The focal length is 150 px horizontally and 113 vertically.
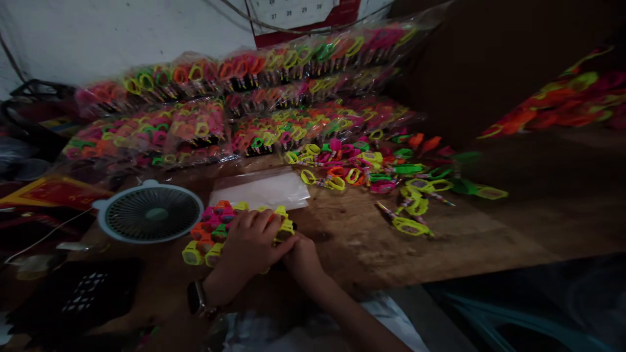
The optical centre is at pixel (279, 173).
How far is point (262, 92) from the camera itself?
1.780 feet

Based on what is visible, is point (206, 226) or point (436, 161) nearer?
point (206, 226)

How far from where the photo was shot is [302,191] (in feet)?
1.41

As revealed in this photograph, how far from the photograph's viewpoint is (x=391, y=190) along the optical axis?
0.40 m

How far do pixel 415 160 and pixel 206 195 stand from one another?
0.67 meters

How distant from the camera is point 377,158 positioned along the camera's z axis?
44.2cm

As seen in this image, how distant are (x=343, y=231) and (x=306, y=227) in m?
0.08

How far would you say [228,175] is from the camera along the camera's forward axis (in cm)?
51.5

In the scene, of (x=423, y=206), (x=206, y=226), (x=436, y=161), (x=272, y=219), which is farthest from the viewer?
(x=436, y=161)

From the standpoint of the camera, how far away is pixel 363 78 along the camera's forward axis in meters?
0.54

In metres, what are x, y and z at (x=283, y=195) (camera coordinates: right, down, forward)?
(0.012, 0.080, 0.426)

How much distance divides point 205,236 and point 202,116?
393 millimetres

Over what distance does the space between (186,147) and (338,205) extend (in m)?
0.53

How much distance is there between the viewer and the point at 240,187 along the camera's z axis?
18.71 inches

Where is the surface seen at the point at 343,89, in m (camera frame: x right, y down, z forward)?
(0.246, -0.430, 0.586)

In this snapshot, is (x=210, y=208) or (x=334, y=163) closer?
(x=210, y=208)

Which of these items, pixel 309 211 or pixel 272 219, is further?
pixel 309 211

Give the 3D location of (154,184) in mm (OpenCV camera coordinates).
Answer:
(-278, 33, 339)

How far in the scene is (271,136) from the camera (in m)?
0.51

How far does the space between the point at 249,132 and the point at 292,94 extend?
0.25m

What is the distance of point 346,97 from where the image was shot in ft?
2.00

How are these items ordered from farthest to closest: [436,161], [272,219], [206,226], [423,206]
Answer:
[436,161]
[423,206]
[206,226]
[272,219]

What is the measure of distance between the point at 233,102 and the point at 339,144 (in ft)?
1.42
